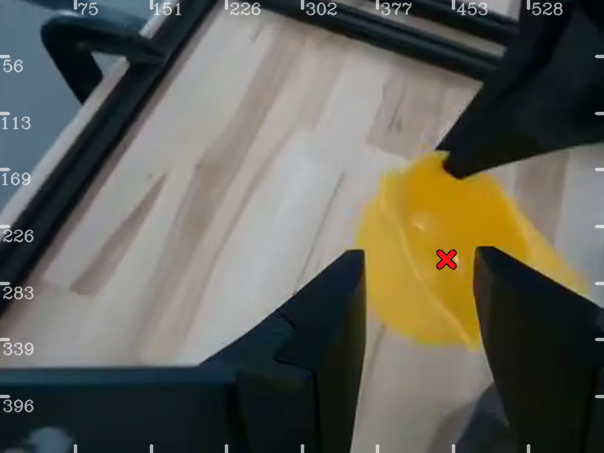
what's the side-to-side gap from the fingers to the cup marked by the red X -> Laterally, the cup marked by the red X lies away from the gripper tips by 19 millimeters to the right.
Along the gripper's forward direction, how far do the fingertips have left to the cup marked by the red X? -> Counting only the direction the gripper points, the cup marked by the red X is ahead of the jaw tips by 84 millimeters.
